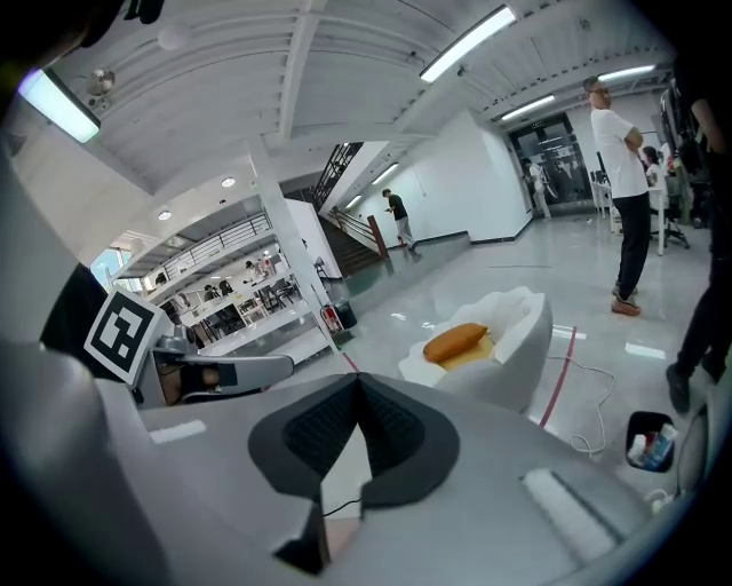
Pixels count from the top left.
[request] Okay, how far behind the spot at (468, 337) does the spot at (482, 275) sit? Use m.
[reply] My estimate is 1.30 metres.
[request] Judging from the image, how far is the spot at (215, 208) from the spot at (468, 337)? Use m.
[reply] They're about 2.23 metres apart.
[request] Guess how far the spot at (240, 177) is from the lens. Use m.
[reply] Roughly 4.56 metres from the viewpoint.
